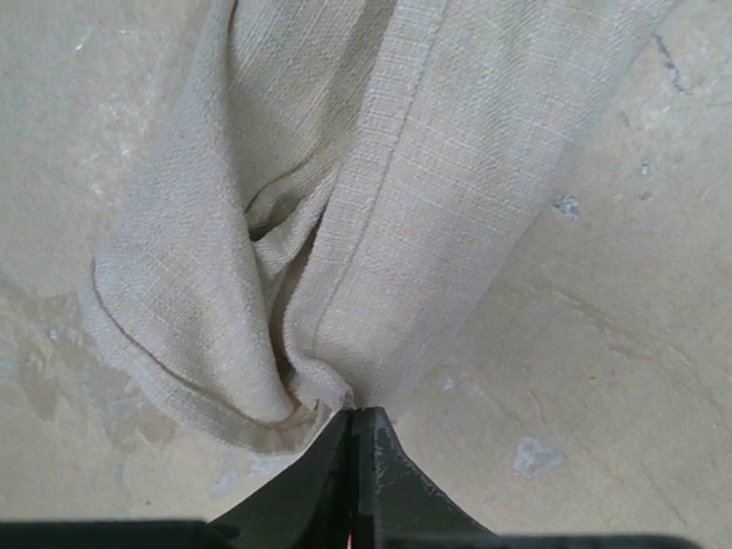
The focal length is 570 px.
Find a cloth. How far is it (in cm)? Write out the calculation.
Location: (381, 122)
Edges: (188, 74), (504, 257)
Apparent size = √((504 − 188)² + (257 − 74)²) = 365 px
Actual size ≈ 8.6 cm
Depth = focal length × actual size ÷ apparent size = 570 × 8.6 ÷ 365 = 13.4 cm
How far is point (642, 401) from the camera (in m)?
0.18
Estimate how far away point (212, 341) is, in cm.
13.7
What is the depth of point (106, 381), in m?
0.18
